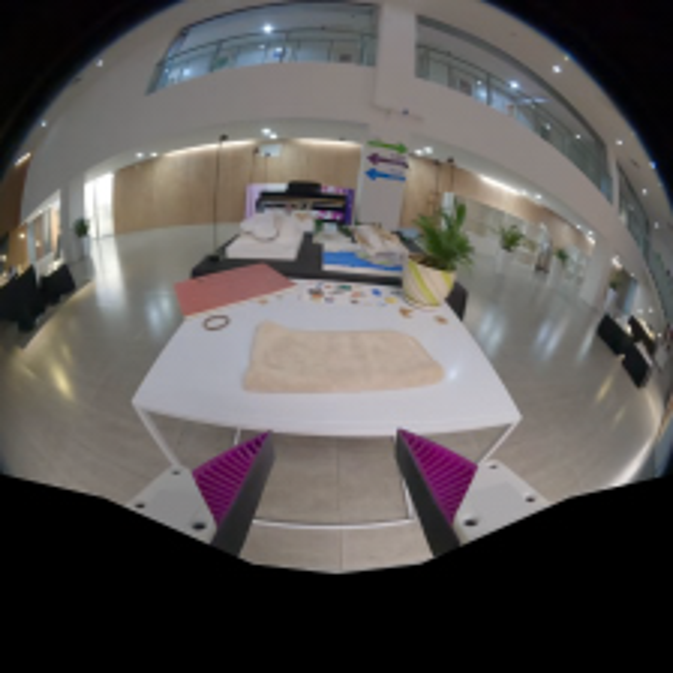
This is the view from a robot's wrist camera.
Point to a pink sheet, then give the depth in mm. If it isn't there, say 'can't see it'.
[229, 292], 757 mm
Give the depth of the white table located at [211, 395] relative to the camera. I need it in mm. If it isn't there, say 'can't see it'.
436
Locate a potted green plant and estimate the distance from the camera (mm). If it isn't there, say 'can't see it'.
[437, 256], 728 mm
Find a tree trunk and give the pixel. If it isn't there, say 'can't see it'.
can't see it
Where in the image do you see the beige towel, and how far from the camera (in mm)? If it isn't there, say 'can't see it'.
[334, 359], 539 mm
